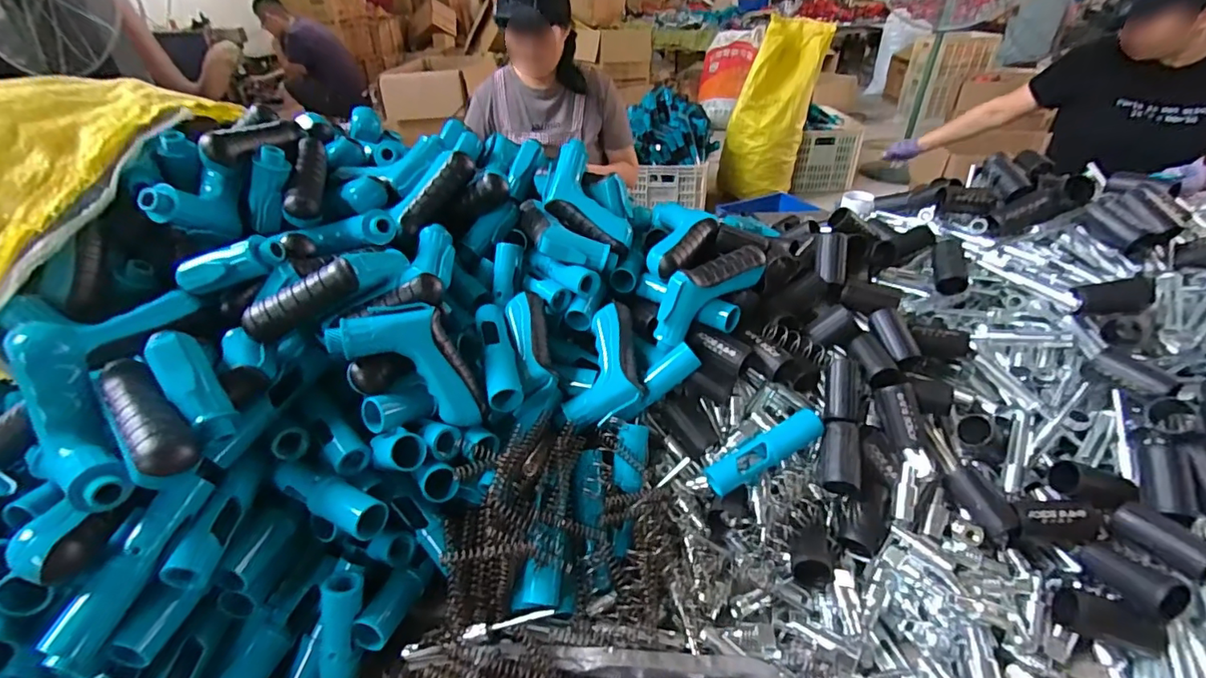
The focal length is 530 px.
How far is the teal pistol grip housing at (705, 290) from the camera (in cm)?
54.6
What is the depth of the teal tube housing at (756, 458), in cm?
52.1
